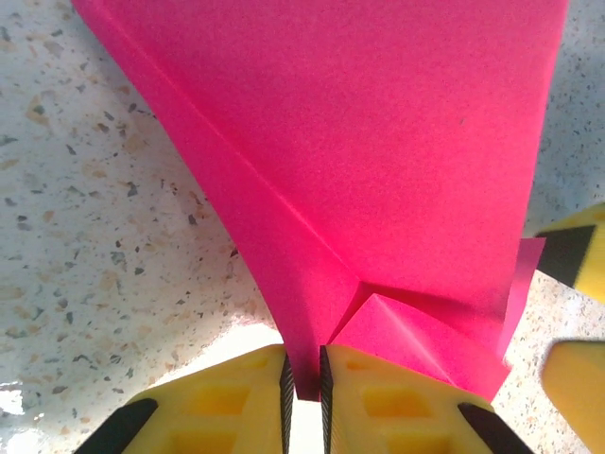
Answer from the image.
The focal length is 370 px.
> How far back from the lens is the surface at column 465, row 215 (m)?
Depth: 0.124 m.
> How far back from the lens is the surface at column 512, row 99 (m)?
Depth: 0.115 m.
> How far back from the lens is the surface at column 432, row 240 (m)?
Depth: 0.125 m.
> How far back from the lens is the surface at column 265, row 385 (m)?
Depth: 0.068 m.
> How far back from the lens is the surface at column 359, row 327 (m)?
Depth: 0.123 m.
